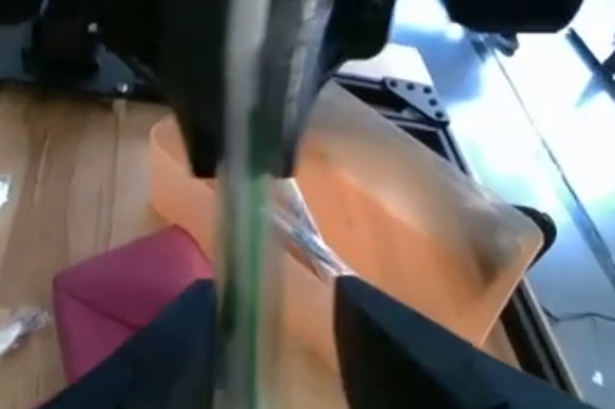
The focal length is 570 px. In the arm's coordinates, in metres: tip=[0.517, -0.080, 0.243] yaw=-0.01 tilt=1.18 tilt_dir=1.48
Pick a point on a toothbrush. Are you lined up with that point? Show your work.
Toothbrush: pixel (245, 235)
Going straight down, the gripper lands: below the picture
Offset right in the picture ~ -0.011 m
Offset up in the picture ~ -0.002 m
Picture right, in the arm's axes = (cos(yaw), sin(yaw)) = (cos(-0.01), sin(-0.01)) = (1.000, -0.010)
Picture up, in the arm's axes = (-sin(yaw), cos(yaw)) = (0.010, 1.000)
Move = offset right * picture right + offset up * picture up = -0.011 * (1.000, -0.010) + (-0.002) * (0.010, 1.000) = (-0.011, -0.002) m
Goal = tip + move = (0.517, -0.080) + (-0.011, -0.002) = (0.506, -0.082) m
Length of the move = sqrt((-0.011)**2 + (-0.002)**2) = 0.011 m
Lined up (within 0.02 m)? 0.011 < 0.02, so yes
